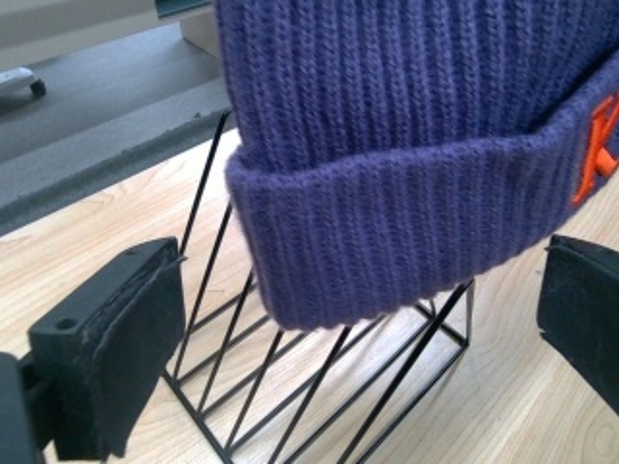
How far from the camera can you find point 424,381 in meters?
0.313

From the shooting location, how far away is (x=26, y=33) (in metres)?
1.099

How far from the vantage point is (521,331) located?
0.343 m

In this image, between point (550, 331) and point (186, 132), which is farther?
point (186, 132)

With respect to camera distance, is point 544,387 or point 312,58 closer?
point 312,58

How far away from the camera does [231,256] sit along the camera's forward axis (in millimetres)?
387

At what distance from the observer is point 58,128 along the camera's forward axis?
1.468 meters

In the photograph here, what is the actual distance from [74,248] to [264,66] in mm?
358

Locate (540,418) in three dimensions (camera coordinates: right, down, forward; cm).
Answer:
(16.6, 13.4, 29.6)

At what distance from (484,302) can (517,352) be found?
0.049 metres

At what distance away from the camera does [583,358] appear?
79mm

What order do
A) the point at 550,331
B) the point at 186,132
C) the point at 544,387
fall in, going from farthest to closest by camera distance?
1. the point at 186,132
2. the point at 544,387
3. the point at 550,331

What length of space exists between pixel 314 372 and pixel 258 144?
0.242 meters

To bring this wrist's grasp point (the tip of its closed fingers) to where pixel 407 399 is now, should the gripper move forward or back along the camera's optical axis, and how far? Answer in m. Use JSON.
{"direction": "forward", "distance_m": 0.190}

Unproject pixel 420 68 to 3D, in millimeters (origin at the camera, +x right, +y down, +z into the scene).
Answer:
(26, -38, 97)

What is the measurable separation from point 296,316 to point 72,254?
1.091ft

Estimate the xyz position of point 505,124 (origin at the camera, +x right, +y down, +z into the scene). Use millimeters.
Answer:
(49, -27, 104)

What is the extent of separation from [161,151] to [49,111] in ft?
1.630

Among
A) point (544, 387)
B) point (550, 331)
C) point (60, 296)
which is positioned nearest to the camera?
point (550, 331)

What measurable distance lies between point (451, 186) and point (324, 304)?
50 mm

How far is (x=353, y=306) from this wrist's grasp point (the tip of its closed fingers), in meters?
0.020

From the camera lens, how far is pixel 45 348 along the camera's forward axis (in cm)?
6.0

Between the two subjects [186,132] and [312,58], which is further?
[186,132]

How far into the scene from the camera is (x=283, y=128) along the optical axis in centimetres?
10.7

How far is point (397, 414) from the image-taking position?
296mm

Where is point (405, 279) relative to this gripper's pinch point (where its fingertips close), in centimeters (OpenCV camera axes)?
(1.6, 0.6, 0.8)

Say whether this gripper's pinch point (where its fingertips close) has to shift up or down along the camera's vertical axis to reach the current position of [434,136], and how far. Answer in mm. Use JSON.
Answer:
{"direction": "up", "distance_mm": 31}
